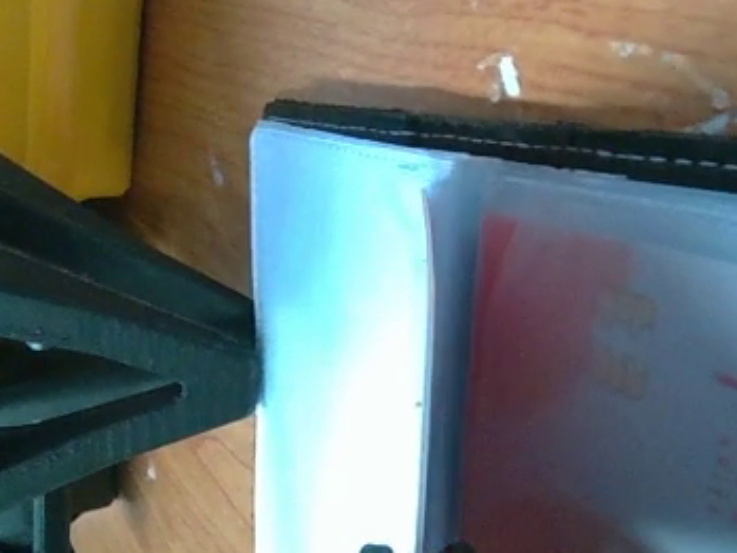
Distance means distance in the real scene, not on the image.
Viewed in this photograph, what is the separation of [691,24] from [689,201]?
23 mm

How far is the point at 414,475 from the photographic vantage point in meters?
0.124

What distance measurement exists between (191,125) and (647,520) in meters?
0.165

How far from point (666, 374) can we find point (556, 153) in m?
0.034

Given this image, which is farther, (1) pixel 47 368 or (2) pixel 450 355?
(1) pixel 47 368

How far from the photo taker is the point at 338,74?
0.155m

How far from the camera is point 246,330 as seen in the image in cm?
17.3

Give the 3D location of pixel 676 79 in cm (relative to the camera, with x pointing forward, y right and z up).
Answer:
(9.2, 3.5, 2.2)

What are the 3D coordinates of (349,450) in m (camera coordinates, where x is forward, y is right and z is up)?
(0.140, -0.003, -0.030)

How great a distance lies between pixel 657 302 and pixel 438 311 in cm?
3.6

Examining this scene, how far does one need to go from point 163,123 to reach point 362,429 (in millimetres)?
134

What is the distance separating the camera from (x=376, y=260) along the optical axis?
0.424 feet

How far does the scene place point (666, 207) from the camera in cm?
8.3

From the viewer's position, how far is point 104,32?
22.7 centimetres

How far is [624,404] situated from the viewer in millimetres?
89

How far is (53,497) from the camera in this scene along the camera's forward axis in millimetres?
270

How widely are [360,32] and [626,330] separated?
8.2 centimetres

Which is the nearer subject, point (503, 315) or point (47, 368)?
point (503, 315)

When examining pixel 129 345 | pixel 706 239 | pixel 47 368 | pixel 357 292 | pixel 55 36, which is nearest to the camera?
pixel 706 239

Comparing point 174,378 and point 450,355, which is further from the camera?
point 174,378

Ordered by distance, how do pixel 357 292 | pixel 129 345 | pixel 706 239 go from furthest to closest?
pixel 129 345
pixel 357 292
pixel 706 239

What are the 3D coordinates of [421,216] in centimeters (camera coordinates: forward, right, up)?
(11.8, 0.8, 0.8)

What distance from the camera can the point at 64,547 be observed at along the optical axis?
27.7 cm
